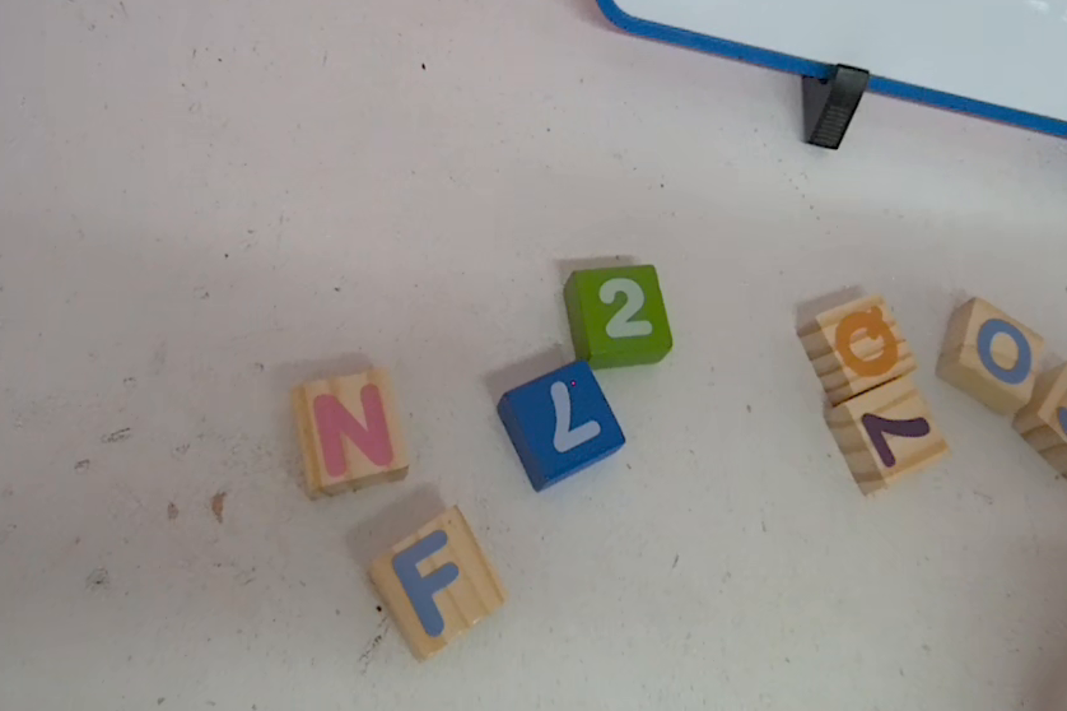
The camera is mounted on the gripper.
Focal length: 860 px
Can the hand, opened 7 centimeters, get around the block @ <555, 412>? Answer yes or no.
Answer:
Yes
